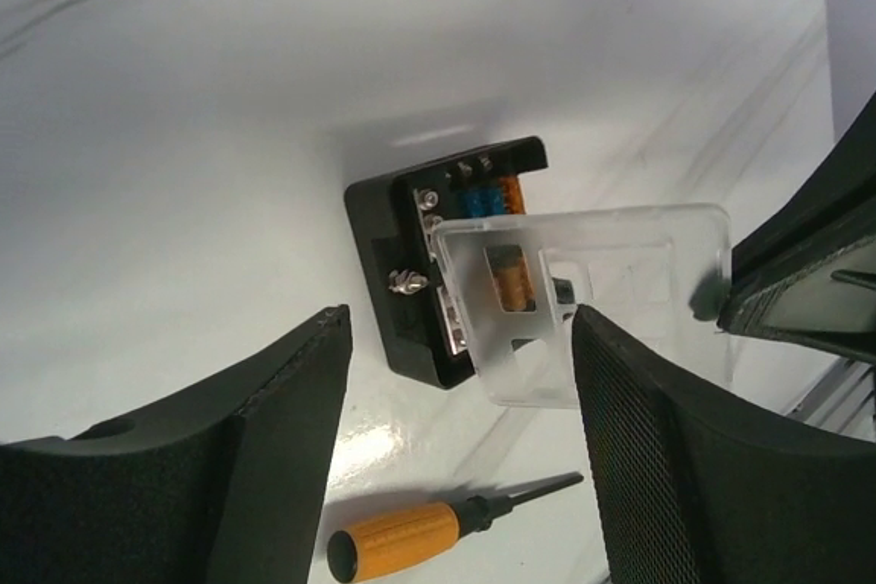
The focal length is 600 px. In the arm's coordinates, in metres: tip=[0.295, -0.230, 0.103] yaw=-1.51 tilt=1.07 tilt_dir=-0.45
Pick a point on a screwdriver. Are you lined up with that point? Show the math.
Screwdriver: pixel (431, 533)
Spot straight below the gripper: (274, 290)
Error right in the image: about 0.059 m
Error up in the image: about -0.103 m
Image right, in the arm's axes = (cos(yaw), sin(yaw)) = (cos(-1.51), sin(-1.51)) = (0.061, -0.998)
Image up, in the arm's axes = (-sin(yaw), cos(yaw)) = (0.998, 0.061)
Move = error right * image right + error up * image up = 0.059 * (0.061, -0.998) + (-0.103) * (0.998, 0.061) = (-0.099, -0.065) m
New position = tip + move = (0.295, -0.230) + (-0.099, -0.065) = (0.196, -0.295) m
Length of the move = sqrt((-0.099)^2 + (-0.065)^2) = 0.118 m
Lined up (within 0.02 m)? 0.118 >= 0.02, so no
